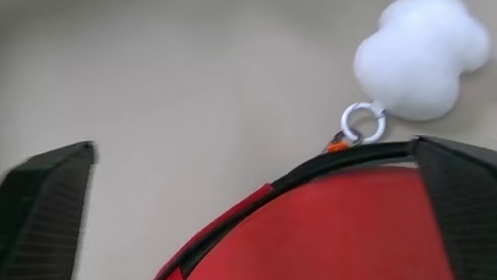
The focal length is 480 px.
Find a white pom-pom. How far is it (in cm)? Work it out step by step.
Position in the image: (430, 42)
Edge pixels: (383, 105), (461, 2)
Apparent size = sqrt((461 - 383)^2 + (105 - 2)^2) = 129 px
Actual size ≈ 6.2 cm
Distance from the camera = focal length * actual size / apparent size = 480 * 6.2 / 129 = 23.1 cm
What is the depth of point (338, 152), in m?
0.22
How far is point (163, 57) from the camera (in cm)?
29.0
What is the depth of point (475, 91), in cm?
24.9
